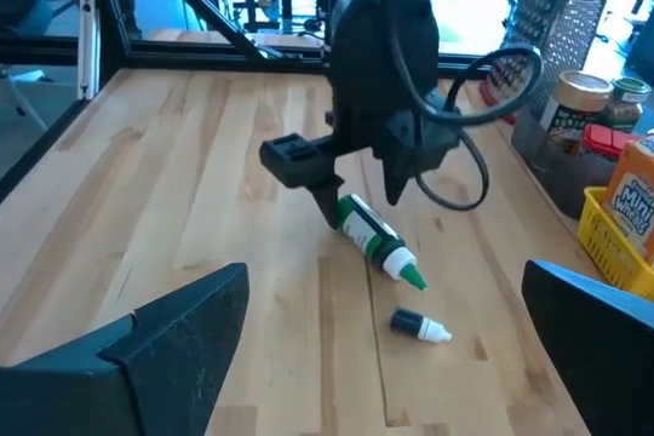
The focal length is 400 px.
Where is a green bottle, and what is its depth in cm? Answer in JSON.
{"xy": [373, 235], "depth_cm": 35.3}
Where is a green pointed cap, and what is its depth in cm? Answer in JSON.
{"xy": [411, 274], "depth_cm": 33.7}
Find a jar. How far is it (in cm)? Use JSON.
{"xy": [620, 116], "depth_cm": 46.1}
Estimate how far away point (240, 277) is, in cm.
9.8
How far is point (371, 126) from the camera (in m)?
0.306
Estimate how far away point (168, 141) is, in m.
0.493
